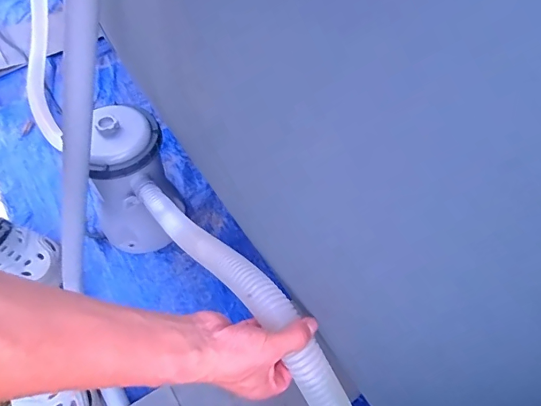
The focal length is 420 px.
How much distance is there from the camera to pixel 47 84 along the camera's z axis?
1.080 m

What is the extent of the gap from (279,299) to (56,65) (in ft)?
3.364

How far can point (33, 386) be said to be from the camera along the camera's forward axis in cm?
25.5

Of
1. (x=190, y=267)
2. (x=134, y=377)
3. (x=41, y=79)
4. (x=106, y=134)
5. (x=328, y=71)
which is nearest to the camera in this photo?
(x=134, y=377)

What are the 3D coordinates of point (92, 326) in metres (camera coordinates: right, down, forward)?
(-0.121, 0.084, 0.288)

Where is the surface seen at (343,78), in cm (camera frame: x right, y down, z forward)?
(9.1, -15.6, 52.9)

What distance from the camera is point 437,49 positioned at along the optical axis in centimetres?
42.2

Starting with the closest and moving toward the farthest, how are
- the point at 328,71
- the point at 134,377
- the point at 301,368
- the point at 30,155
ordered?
the point at 134,377
the point at 301,368
the point at 328,71
the point at 30,155

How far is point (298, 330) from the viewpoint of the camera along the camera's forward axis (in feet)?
1.263

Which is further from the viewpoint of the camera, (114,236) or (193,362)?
(114,236)

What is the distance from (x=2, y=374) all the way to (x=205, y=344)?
0.142 metres

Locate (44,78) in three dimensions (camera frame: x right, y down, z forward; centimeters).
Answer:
(-57.1, -31.3, 106.8)

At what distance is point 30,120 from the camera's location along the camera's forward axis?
1008mm

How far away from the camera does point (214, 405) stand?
2.213ft

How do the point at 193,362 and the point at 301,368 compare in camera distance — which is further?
the point at 301,368

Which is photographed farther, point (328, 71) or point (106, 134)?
point (106, 134)

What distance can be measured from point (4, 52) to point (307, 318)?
1.128 m

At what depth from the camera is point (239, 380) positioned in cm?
35.7

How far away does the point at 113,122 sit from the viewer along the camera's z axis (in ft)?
2.164

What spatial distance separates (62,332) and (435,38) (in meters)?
0.408

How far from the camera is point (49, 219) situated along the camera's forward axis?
0.858 m

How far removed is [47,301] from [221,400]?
18.81 inches

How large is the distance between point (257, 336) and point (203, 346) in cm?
4.8
